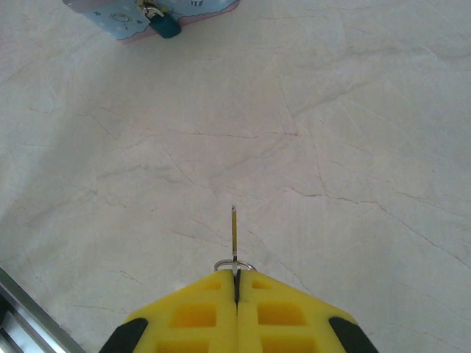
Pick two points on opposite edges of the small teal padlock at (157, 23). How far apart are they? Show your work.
True size ≈ 2.2 cm
Endpoints: (152, 29), (167, 14)
Size in pixels = √((167 - 152)² + (29 - 14)²) = 21 px
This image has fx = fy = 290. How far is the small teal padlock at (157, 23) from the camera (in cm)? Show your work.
Depth = focal length · true size / size in pixels = 290 · 2.2 / 21 = 30.4 cm
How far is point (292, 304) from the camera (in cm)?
7.0
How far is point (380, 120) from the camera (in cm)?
22.0
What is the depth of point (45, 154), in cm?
38.7
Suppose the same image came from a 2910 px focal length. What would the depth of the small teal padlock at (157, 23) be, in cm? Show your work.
Depth = focal length · true size / size in pixels = 2910 · 2.2 / 21 = 304.9 cm
